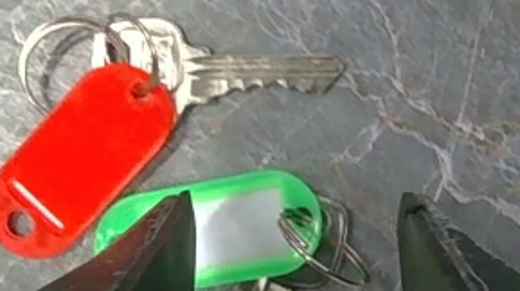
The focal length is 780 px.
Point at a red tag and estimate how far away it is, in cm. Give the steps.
Position in the image: (103, 130)
Edges: (2, 245), (148, 82)
Apparent size = √((148 − 2)² + (245 − 82)²) = 219 px
Physical size ≈ 4.7 cm
Depth = focal length × physical size / apparent size = 780 × 4.7 / 219 = 16.7 cm
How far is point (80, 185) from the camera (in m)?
0.163
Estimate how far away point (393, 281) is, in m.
0.163
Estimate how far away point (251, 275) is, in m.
0.161
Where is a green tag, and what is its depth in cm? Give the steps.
Position in the image: (242, 202)
Edges: (199, 183), (218, 283)
Apparent size = √((218 − 199)² + (283 − 183)²) = 102 px
Physical size ≈ 2.1 cm
Depth = focal length × physical size / apparent size = 780 × 2.1 / 102 = 16.1 cm
